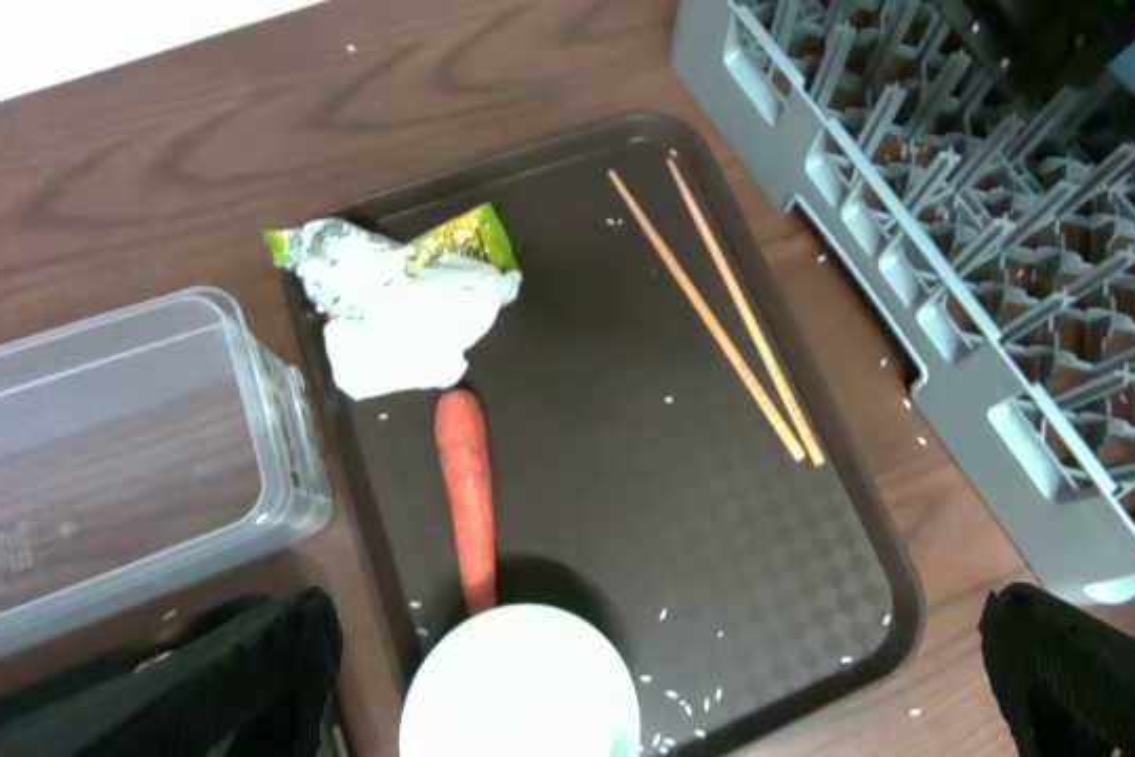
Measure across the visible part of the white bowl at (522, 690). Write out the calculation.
Real size ≈ 11.0 cm
Edges: (415, 680), (631, 680)
Size in pixels = 631 − 415 = 216 px
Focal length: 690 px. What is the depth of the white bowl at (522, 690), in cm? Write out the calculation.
Distance from the camera = focal length × real size / size in pixels = 690 × 11.0 / 216 = 35.1 cm
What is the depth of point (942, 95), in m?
0.45
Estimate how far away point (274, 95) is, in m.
0.49
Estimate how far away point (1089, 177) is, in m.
0.42
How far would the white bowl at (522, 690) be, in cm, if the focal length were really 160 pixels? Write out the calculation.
Distance from the camera = focal length × real size / size in pixels = 160 × 11.0 / 216 = 8.1 cm
